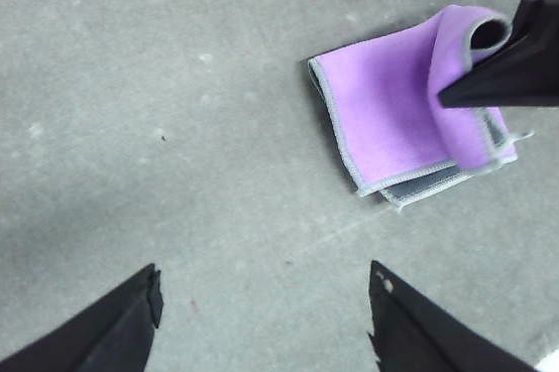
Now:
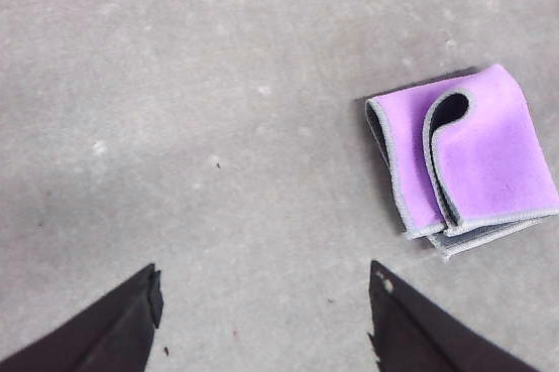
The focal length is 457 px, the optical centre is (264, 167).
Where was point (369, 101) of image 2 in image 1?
[310, 61]
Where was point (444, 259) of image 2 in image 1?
[398, 211]
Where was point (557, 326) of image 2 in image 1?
[516, 266]
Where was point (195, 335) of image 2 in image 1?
hidden
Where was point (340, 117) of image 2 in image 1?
[286, 79]
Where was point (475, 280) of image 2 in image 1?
[432, 229]
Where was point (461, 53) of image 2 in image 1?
[406, 5]
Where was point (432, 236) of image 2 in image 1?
[384, 190]
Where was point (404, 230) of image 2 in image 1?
[355, 188]
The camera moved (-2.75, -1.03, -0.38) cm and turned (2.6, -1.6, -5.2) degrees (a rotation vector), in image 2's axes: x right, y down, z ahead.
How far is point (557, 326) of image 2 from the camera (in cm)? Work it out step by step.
Same point in image 1: (516, 266)
Lens distortion: small
Without the rotation = (516, 266) rotated by (-2.6, 1.6, 5.2) degrees = (525, 313)
Parallax in x = 525 - 557 = -32 px
Pixels from centre = 525 - 264 = 261 px
Depth = (focal length · move right - pixels from centre · move ahead) / parallax = (457 · (-2.75) - 261 · (-0.38)) / (-32) = (-1256.75 - (-99.18)) / (-32) = -1157.57 / (-32) = 36.2 cm
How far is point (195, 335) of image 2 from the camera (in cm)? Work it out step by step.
Same point in image 1: hidden, so can't triangulate
Estimated depth ≈ 29.5 cm
